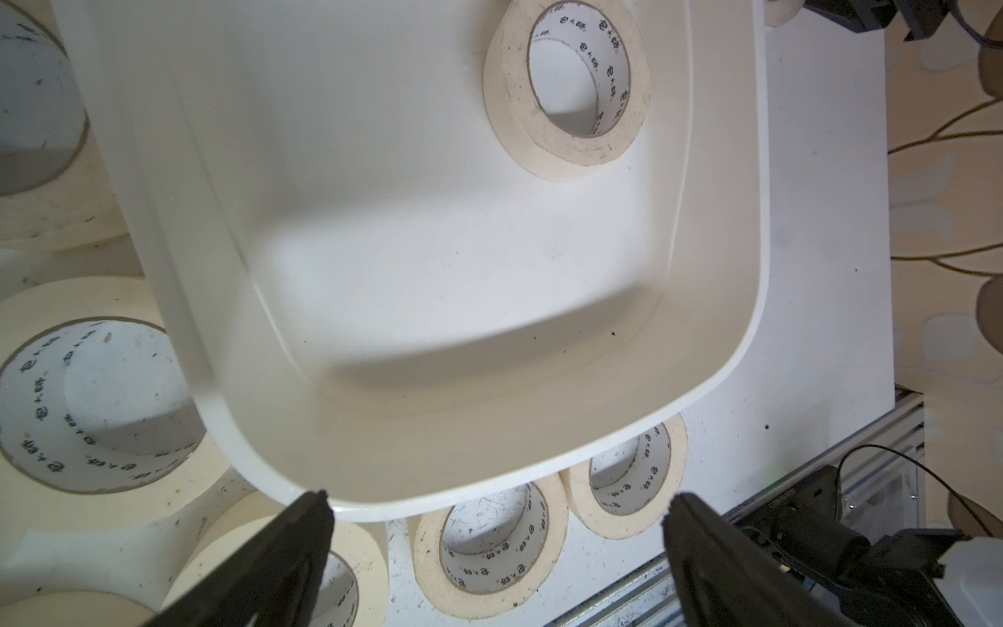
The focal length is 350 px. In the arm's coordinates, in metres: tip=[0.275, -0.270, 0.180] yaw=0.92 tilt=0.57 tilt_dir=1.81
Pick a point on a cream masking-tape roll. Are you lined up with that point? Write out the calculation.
Cream masking-tape roll: pixel (478, 582)
Going straight down, the gripper lands at: (413, 380)
Offset right in the image ≈ 0.043 m
Offset up in the image ≈ -0.139 m
Image right, in the arm's axes = (cos(yaw), sin(yaw)) = (cos(0.92), sin(0.92)) = (0.606, 0.796)
Image up, in the arm's axes = (-sin(yaw), cos(yaw)) = (-0.796, 0.606)
Move = offset right × image right + offset up × image up = 0.043 × (0.606, 0.796) + (-0.139) × (-0.796, 0.606) = (0.137, -0.050) m
Goal = tip + move = (0.275, -0.270) + (0.137, -0.050) = (0.412, -0.320) m
Length of the move = √(0.137² + (-0.050)²) = 0.146 m
Lined up (within 0.02 m)? 0.146 ≥ 0.02, so no
